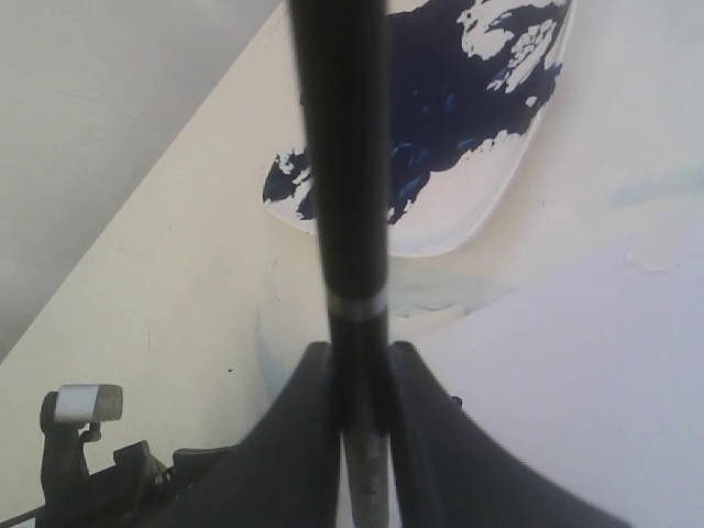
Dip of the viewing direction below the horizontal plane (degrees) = 41
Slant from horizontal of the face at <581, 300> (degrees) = 0
